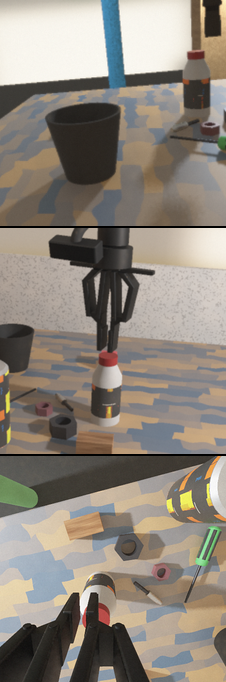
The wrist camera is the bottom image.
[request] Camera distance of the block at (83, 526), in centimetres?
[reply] ~24.3 centimetres.
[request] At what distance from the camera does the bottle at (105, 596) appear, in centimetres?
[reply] ~20.5 centimetres.
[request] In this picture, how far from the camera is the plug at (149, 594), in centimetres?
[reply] ~28.9 centimetres.
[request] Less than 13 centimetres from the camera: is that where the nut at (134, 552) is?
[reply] No.
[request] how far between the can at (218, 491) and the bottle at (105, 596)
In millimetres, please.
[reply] ~150 millimetres.
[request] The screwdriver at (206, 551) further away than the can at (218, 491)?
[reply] Yes.
